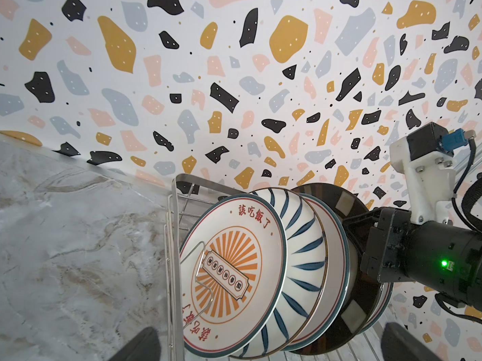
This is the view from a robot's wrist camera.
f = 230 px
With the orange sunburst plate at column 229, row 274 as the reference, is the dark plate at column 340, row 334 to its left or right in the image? Right
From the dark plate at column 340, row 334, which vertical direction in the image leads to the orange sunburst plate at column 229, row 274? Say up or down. Up
